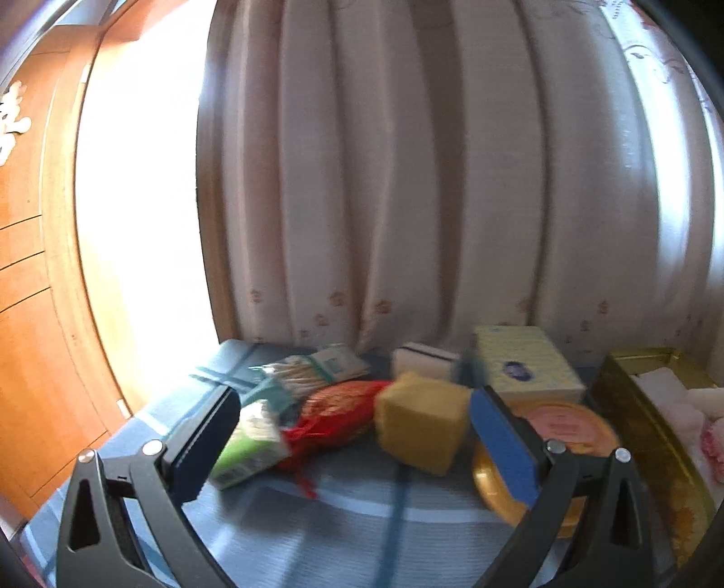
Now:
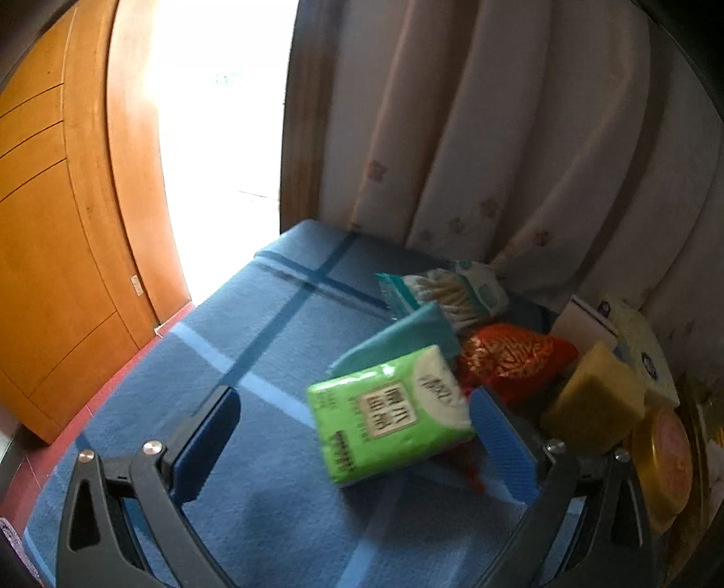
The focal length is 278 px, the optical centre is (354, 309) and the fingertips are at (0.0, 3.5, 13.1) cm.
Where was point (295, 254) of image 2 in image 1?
[214, 365]
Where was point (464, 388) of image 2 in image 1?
[296, 427]
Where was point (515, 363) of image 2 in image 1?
[337, 405]
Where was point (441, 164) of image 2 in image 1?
[291, 280]
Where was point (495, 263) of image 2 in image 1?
[362, 338]
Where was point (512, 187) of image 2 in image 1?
[351, 275]
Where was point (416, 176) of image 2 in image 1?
[281, 293]
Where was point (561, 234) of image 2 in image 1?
[398, 297]
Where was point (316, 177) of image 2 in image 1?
[231, 307]
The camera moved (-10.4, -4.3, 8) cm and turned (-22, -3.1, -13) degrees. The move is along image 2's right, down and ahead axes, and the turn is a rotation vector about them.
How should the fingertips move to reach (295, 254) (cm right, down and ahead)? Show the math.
In image 1: (214, 365)
Lens distortion: too large to triangulate
Depth by eye ~ 23.6 cm
Right of the camera ~ -5.2 cm
Down from the camera ~ -4.8 cm
From the fingertips = (right, down, depth) - fingertips = (-5.2, -4.8, 23.6) - (0.0, 3.5, 13.1) = (-5.2, -8.3, 10.5) cm
Would closing now pinch that exact spot? no
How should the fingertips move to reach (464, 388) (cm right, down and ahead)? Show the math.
In image 1: (296, 427)
Lens distortion: too large to triangulate
Depth by eye ~ 13.7 cm
Right of the camera ~ 6.0 cm
Down from the camera ~ 4.3 cm
From the fingertips = (right, down, depth) - fingertips = (6.0, 4.3, 13.7) - (0.0, 3.5, 13.1) = (6.0, 0.8, 0.6) cm
Would closing now pinch that exact spot? no
